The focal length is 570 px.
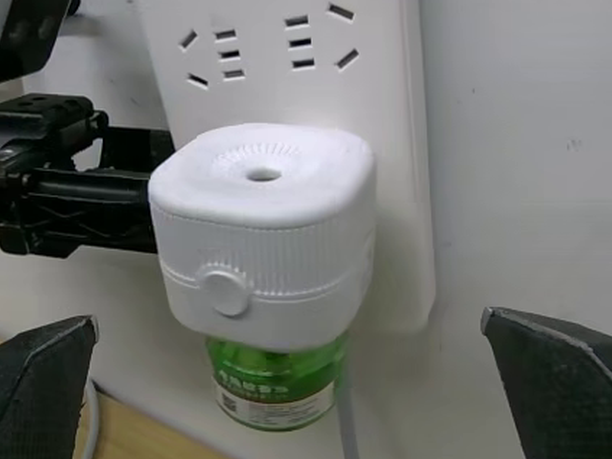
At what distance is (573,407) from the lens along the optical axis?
3.14 inches

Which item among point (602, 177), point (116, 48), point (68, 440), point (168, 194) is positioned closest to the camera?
point (68, 440)

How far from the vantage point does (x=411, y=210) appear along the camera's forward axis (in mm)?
196

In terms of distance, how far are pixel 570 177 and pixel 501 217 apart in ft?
0.083

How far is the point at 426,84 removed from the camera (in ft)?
0.633

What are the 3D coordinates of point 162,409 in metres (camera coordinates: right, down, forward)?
(-0.108, 0.137, 0.408)

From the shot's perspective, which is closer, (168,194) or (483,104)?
(168,194)

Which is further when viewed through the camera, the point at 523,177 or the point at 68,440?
the point at 523,177

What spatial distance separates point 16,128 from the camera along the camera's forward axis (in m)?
0.209

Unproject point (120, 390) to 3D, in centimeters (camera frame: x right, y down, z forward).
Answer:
(-14.8, 13.0, 43.0)

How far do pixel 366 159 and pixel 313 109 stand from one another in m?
0.036

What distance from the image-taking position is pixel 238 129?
18.0 cm

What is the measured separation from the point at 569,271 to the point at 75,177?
0.584 feet

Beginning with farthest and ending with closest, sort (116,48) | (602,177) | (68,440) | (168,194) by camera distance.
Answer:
(116,48), (602,177), (168,194), (68,440)

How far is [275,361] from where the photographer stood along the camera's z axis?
15.6 centimetres

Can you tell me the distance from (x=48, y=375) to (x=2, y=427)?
0.016 m

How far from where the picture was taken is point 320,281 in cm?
13.9

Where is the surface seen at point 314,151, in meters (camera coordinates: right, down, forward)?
(0.002, -0.021, 0.162)

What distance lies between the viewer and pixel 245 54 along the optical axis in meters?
0.186

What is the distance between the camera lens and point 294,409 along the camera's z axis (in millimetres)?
169

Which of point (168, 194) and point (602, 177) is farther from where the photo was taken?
point (602, 177)

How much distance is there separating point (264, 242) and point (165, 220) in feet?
0.089

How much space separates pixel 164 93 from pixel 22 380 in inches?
5.97
